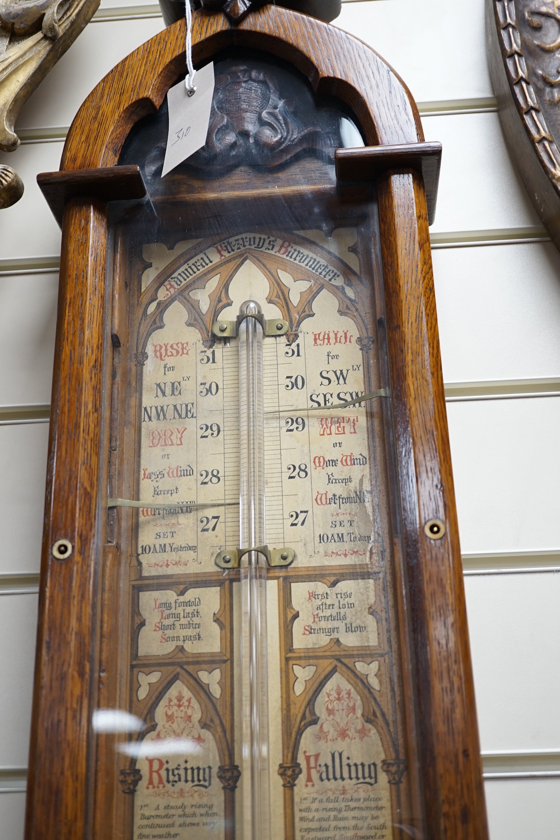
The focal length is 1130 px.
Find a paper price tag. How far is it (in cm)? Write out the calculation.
Position in the image: (188, 117)
Endpoints: (162, 177), (211, 61)
Apparent span = √((211 - 162)² + (177 - 61)²) = 126 px
True span ≈ 7.1 cm
Distance = focal length · true span / apparent span = 1130 · 7.1 / 126 = 63.7 cm
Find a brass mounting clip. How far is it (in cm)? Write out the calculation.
Position in the image: (262, 549)
Endpoints: (214, 558), (294, 555)
Apparent span = √((294 - 214)² + (558 - 555)²) = 80 px
True span ≈ 4.2 cm
Distance = focal length · true span / apparent span = 1130 · 4.2 / 80 = 59.3 cm
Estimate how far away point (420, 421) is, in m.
0.574
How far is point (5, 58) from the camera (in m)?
0.721
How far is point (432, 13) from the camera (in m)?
0.763
